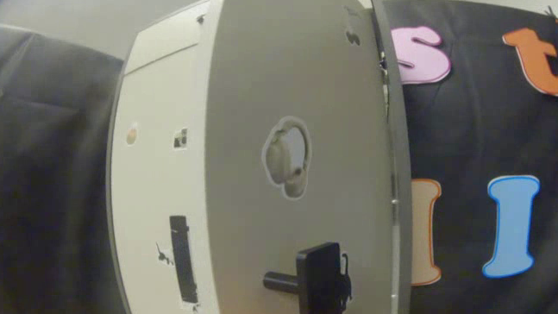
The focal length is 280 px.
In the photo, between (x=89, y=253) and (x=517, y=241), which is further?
(x=89, y=253)

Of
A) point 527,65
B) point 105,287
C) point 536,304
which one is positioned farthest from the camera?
point 105,287

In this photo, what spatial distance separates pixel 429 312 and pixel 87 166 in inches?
41.86

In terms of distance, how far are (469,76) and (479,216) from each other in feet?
1.238

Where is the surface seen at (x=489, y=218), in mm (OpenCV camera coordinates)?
(457, 131, 463)

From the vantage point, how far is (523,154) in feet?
1.443

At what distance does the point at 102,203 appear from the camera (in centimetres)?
71.0

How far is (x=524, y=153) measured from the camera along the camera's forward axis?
17.23 inches

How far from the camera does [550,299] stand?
33.1 cm

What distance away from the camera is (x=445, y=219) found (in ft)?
1.689

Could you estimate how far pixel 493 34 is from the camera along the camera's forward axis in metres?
0.501

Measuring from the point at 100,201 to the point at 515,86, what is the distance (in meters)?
1.164

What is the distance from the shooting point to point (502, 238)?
17.26 inches

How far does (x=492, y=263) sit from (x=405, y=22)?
0.727 metres

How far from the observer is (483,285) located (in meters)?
0.441

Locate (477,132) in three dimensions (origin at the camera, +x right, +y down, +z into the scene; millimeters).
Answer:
(429, -86, 500)

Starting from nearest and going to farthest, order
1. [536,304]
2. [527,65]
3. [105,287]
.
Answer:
[536,304] < [527,65] < [105,287]

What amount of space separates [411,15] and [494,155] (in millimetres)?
482

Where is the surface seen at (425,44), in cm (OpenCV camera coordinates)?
(34.7, -34.9, 58.5)

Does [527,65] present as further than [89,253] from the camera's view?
No

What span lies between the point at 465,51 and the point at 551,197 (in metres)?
0.453

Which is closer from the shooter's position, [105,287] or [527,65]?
[527,65]

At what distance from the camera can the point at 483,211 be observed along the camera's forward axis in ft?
1.552
